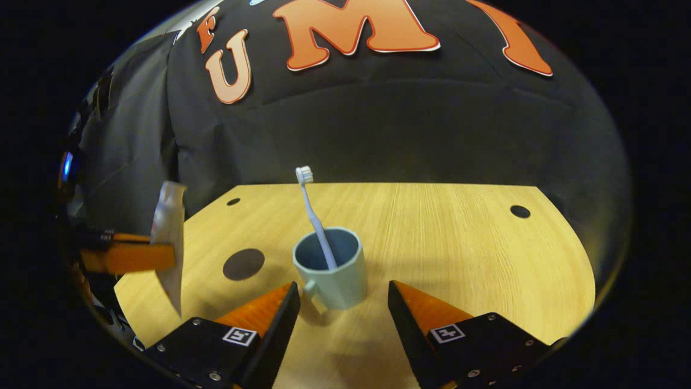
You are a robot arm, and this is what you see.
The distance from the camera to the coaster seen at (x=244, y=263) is 315 millimeters.
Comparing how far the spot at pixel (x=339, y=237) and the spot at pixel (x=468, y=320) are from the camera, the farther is the spot at pixel (x=339, y=237).
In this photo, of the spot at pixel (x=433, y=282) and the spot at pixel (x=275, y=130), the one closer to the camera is the spot at pixel (x=433, y=282).
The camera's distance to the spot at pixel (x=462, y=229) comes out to 299 millimeters.
